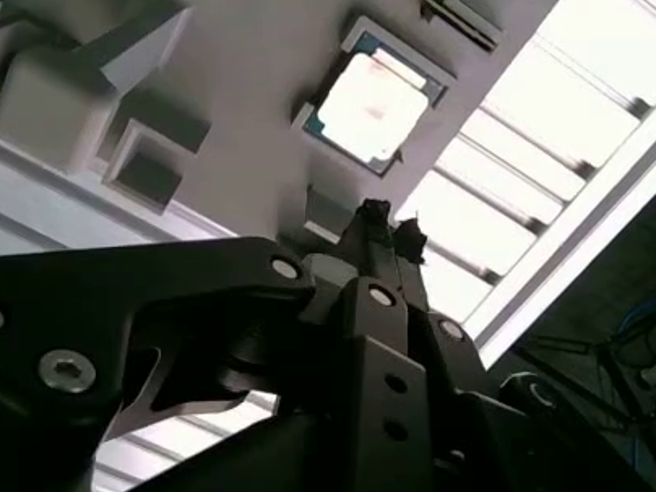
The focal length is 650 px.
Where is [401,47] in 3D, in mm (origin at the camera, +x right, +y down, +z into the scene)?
(34, -91, 306)

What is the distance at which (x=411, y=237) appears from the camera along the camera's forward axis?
0.524 feet

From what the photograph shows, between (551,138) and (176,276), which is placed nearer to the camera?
(176,276)

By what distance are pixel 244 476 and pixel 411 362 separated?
3.6 centimetres

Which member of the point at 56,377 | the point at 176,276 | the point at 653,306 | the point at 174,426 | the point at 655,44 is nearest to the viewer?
the point at 56,377

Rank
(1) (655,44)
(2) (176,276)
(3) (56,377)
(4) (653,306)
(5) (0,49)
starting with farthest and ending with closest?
1. (4) (653,306)
2. (1) (655,44)
3. (5) (0,49)
4. (2) (176,276)
5. (3) (56,377)

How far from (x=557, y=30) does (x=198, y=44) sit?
17.3 cm

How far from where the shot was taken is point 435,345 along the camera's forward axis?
0.388 feet

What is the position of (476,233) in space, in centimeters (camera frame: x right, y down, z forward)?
(8.5, -0.7, 37.0)

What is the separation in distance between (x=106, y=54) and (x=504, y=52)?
189mm

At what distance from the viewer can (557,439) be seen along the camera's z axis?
4.08 inches

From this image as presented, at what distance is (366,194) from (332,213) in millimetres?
25

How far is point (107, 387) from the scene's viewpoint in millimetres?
74

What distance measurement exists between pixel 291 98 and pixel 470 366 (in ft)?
0.773

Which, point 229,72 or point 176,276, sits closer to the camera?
point 176,276

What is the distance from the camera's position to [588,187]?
35.6 centimetres

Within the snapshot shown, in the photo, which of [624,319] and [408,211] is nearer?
[408,211]

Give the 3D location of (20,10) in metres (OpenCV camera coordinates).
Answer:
(-0.146, -0.111, 0.312)

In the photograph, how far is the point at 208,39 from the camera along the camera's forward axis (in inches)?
12.44

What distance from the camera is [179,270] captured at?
10.1 centimetres

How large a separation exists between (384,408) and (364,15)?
0.259 m

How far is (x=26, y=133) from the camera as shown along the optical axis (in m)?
0.192

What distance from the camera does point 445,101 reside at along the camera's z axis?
31.6 cm
